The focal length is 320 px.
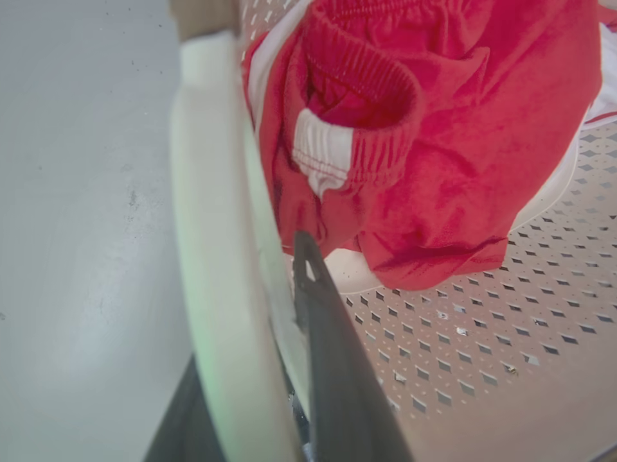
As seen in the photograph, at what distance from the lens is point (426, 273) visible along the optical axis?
265 millimetres

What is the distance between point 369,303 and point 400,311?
26 mm

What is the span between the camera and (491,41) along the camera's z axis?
0.164m

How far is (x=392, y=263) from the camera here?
0.868ft

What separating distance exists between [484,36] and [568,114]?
7.3 cm

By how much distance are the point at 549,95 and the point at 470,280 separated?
16.2 centimetres

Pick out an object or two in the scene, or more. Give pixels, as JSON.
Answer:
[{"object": "white handle", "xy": [211, 211]}]

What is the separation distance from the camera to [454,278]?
0.281 m

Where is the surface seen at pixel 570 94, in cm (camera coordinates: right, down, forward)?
(15.1, -7.9, 18.3)

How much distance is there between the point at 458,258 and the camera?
0.260 metres

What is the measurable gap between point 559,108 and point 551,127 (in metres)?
0.011

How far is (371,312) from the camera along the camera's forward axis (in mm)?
269

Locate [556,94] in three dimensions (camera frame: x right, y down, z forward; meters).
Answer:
(0.144, -0.080, 0.184)

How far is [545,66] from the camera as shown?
0.570 feet

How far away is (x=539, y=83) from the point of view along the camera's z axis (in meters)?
0.180
